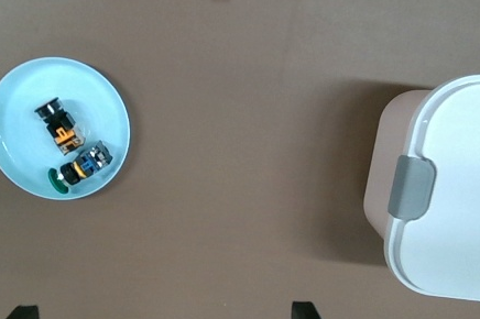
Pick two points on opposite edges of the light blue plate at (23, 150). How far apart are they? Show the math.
Physical size ≈ 18.3 cm
Edge pixels: (57, 57), (57, 199)
Size in pixels = 199 − 57 = 142 px
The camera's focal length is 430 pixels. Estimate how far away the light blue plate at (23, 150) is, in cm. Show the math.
Depth = focal length × physical size / size in pixels = 430 × 18.3 / 142 = 55.4 cm
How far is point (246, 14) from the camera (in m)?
0.54
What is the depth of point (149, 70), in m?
0.55
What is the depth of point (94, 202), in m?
0.58
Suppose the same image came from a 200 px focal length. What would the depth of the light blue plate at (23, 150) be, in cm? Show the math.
Depth = focal length × physical size / size in pixels = 200 × 18.3 / 142 = 25.8 cm
